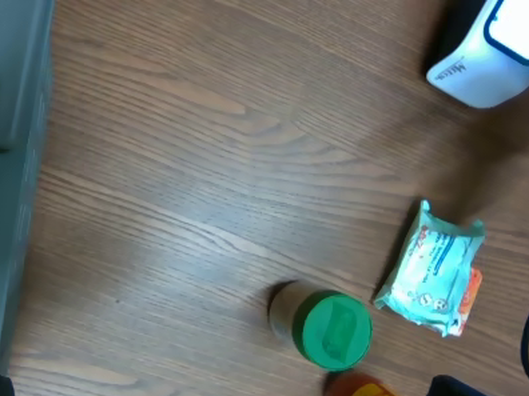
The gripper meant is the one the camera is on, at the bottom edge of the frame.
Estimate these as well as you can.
Is the teal packet seen at (424, 288) less than 60 cm away from the gripper tips or not?
Answer: yep
